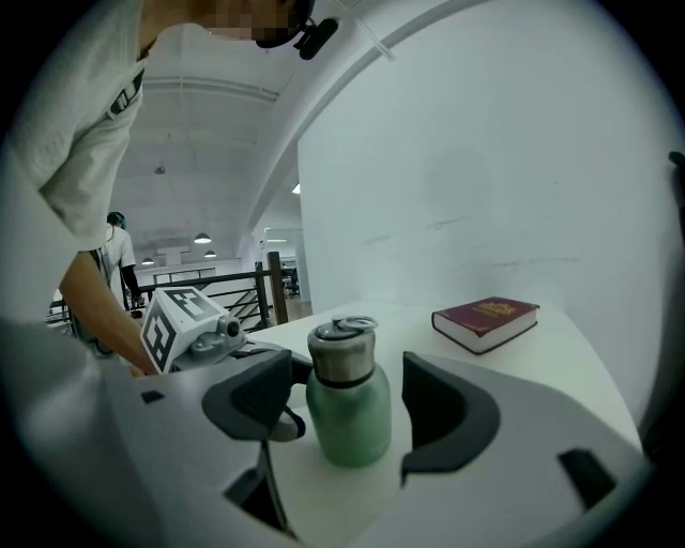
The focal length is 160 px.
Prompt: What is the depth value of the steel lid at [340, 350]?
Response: 9.9 cm

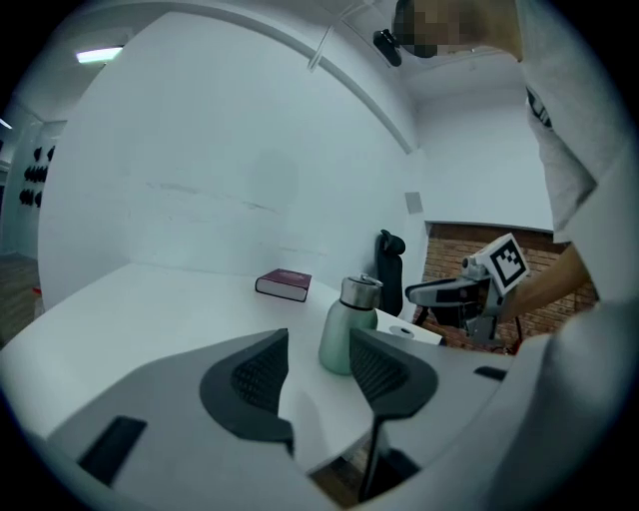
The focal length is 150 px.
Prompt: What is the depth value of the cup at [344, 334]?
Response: 17.6 cm

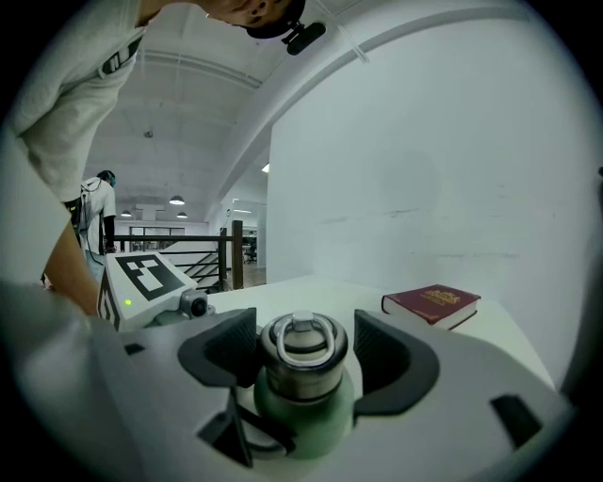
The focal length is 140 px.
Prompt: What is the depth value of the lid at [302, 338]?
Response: 6.5 cm

